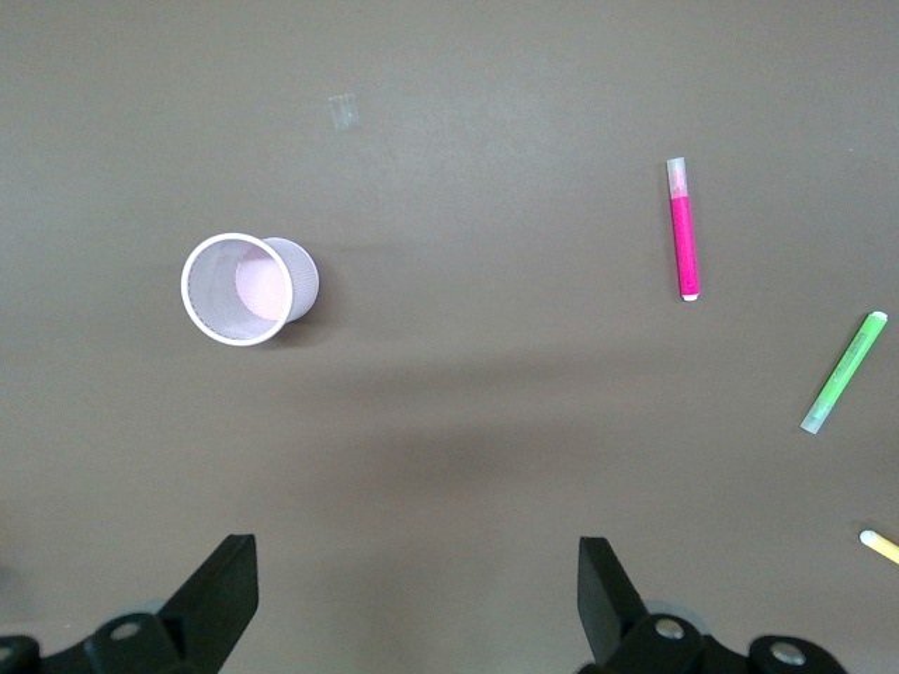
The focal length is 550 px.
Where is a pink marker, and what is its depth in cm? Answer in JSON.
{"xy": [684, 246], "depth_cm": 50.2}
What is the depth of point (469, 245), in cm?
51.4
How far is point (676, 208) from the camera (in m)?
0.50
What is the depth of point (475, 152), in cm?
49.8
